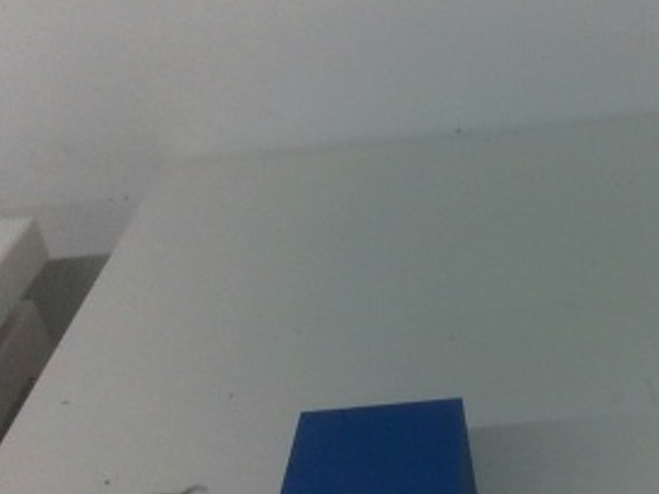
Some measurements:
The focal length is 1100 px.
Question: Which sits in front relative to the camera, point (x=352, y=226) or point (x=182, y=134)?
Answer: Point (x=352, y=226) is closest.

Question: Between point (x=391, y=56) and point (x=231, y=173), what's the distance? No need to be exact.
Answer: About 112 mm, straight-line.

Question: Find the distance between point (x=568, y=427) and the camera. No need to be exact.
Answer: That's 383 mm.

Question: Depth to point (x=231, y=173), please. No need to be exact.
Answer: 634 mm or so.

